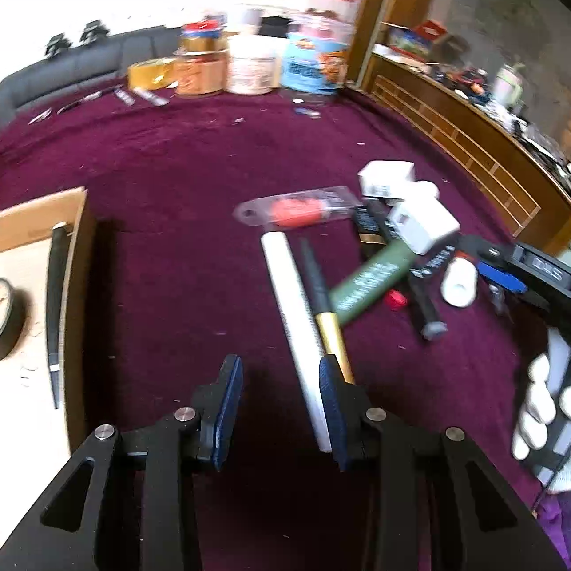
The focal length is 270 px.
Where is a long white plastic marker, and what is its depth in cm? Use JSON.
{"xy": [299, 325], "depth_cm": 16.1}
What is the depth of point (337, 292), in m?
0.174
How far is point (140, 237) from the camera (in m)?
0.185
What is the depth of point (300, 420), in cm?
14.0
